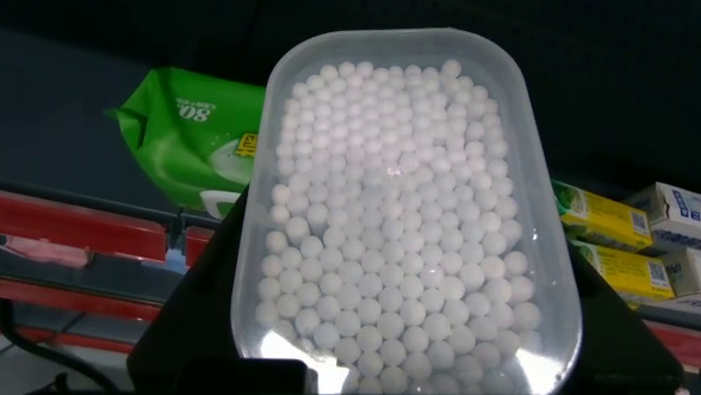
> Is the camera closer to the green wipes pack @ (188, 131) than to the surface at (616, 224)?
Yes.
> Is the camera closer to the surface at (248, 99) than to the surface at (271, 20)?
Yes.
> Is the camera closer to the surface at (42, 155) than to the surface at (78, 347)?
Yes.
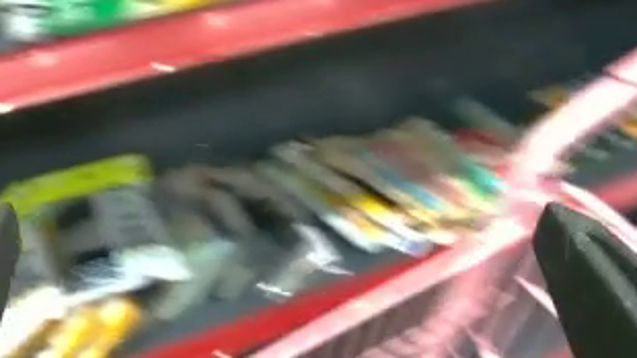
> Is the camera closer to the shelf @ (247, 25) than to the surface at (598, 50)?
Yes.
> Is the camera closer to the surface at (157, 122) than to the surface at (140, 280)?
No.
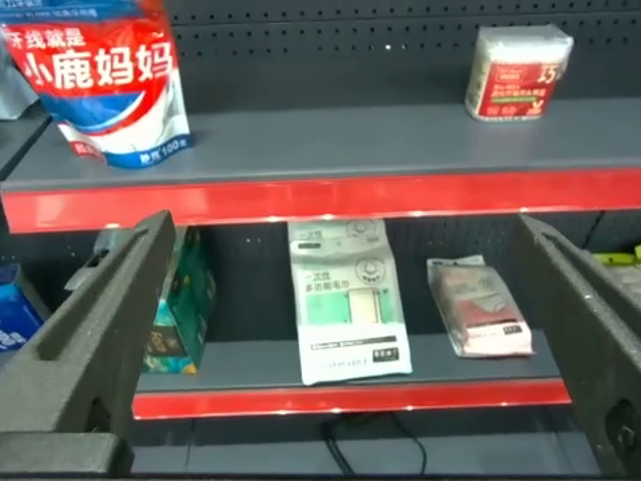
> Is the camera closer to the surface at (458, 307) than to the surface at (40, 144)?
No.
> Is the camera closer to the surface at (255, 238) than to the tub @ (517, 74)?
No.
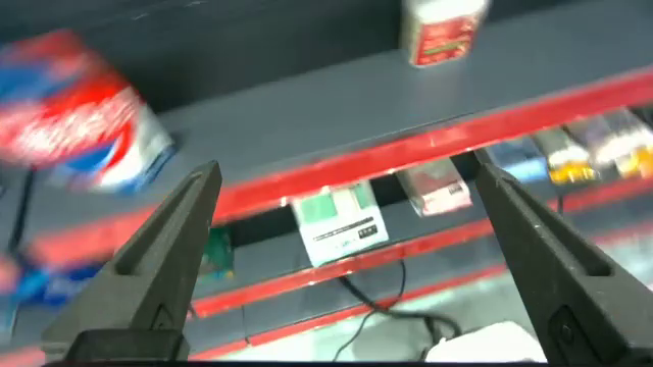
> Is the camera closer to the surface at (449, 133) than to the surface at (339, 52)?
Yes.
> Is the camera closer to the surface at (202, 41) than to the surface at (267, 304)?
Yes.
